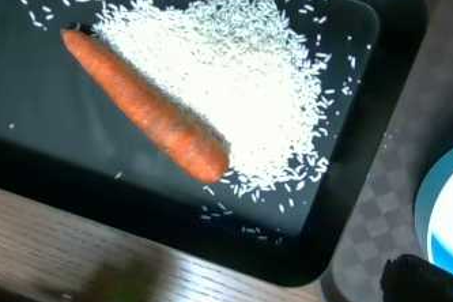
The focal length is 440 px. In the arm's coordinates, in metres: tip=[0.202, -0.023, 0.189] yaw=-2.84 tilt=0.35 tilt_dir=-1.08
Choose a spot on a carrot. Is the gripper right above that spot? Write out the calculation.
Carrot: at (178, 135)
Spot straight below the gripper: (189, 147)
Gap right in the image: about -0.006 m
Gap up in the image: about 0.007 m
Image right, in the arm's axes = (cos(yaw), sin(yaw)) = (cos(-2.84), sin(-2.84)) = (-0.955, -0.297)
Image up, in the arm's axes = (-sin(yaw), cos(yaw)) = (0.297, -0.955)
Move = gap right * image right + gap up * image up = -0.006 * (-0.955, -0.297) + 0.007 * (0.297, -0.955) = (0.008, -0.005) m
Goal = tip + move = (0.202, -0.023) + (0.008, -0.005) = (0.210, -0.028) m
Length of the move = sqrt(0.008^2 + (-0.005)^2) = 0.009 m
Lined up (within 0.02 m)? 0.009 < 0.02, so yes
